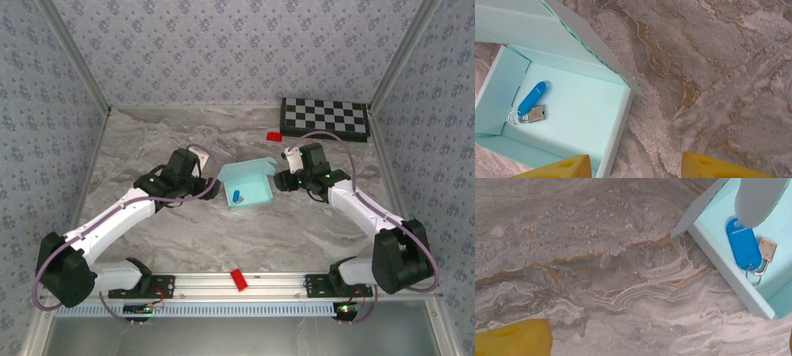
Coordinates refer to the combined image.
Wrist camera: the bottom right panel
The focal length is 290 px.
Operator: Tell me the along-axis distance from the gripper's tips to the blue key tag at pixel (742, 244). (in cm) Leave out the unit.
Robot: 15.3
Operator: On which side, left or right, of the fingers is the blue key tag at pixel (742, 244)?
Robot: right
